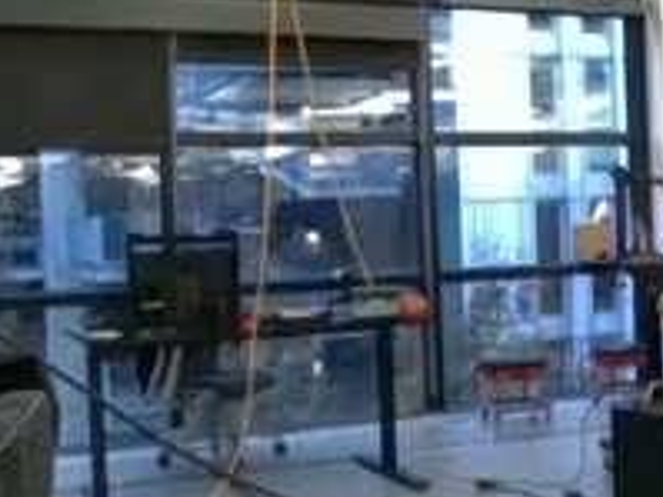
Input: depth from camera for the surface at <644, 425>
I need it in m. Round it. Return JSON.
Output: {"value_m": 3.7}
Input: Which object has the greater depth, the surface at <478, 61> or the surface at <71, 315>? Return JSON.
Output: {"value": "surface at <478, 61>"}
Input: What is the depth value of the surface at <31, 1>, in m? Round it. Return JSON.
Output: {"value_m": 4.6}
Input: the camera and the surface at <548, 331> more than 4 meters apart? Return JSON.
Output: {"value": true}
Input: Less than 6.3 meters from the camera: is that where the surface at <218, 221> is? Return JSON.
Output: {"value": true}
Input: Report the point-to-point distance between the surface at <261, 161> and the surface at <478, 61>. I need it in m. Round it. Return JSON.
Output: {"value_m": 1.3}
